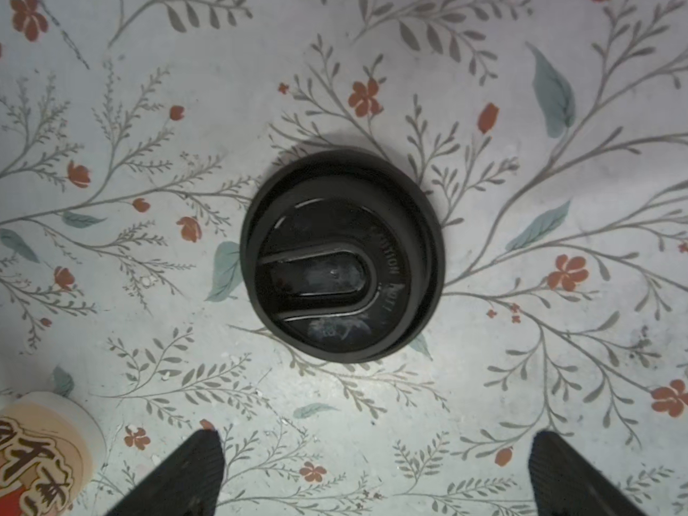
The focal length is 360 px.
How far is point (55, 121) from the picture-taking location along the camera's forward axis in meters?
0.171

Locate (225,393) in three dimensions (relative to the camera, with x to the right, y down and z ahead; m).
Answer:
(-0.062, 0.067, 0.199)

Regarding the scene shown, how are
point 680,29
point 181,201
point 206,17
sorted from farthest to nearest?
1. point 181,201
2. point 206,17
3. point 680,29

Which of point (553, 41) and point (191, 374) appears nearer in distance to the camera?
point (553, 41)

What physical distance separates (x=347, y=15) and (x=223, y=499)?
249mm

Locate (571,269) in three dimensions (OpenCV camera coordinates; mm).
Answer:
(96, 5, 143)

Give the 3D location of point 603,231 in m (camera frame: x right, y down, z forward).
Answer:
(0.105, -0.010, 0.135)

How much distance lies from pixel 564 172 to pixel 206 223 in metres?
0.155

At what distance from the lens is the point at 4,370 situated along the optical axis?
22.7cm

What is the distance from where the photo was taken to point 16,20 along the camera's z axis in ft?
0.526

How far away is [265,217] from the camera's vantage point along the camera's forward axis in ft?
0.476

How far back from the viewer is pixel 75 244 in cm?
18.9

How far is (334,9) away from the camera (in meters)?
0.133

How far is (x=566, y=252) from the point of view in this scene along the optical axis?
141 mm

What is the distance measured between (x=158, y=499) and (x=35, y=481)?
6.77 inches

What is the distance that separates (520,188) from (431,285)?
52 mm

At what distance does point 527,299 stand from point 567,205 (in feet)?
0.132

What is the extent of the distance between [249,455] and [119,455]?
0.277ft

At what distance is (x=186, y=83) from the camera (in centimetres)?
15.3

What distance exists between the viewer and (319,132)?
14.8 centimetres

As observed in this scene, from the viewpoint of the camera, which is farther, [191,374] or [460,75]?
[191,374]

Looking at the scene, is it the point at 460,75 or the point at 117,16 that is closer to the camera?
the point at 460,75

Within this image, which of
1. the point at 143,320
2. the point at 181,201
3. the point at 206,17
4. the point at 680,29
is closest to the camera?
the point at 680,29
